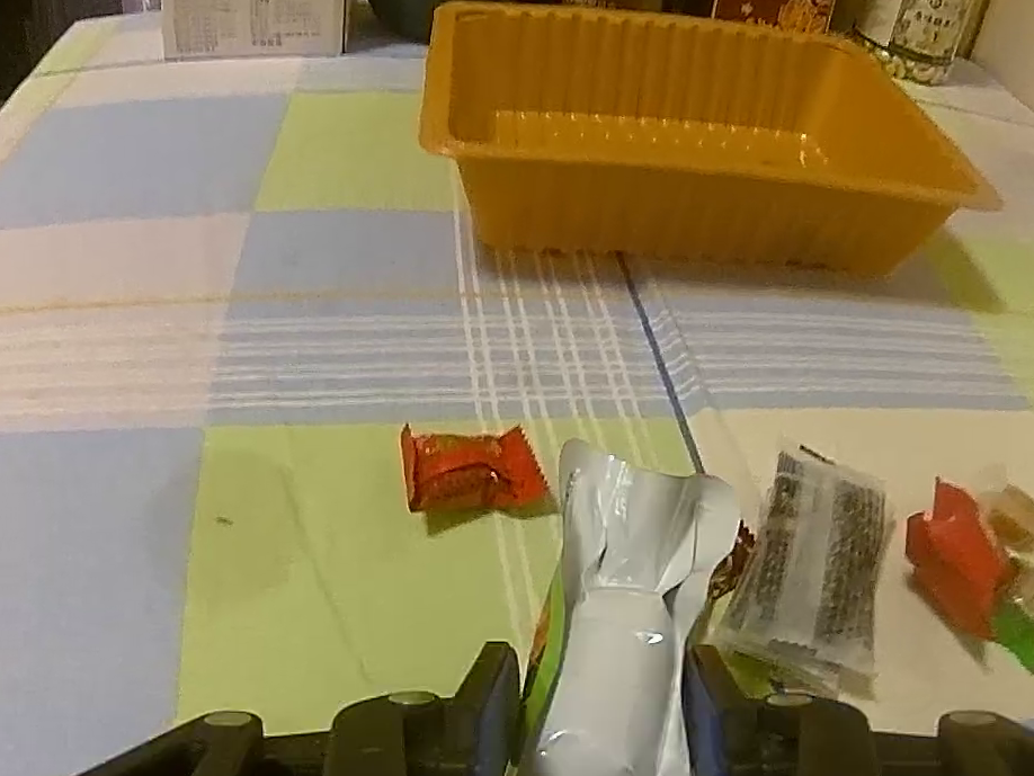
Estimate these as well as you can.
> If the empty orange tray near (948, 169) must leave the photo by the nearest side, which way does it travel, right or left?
Right
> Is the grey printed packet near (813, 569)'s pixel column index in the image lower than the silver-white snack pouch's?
No
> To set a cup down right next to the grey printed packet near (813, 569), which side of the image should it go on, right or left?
Right
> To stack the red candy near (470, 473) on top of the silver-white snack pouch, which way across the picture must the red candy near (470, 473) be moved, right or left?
Right
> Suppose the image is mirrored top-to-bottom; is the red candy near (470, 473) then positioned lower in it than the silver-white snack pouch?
Yes
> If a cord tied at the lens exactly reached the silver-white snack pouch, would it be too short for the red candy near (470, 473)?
Yes
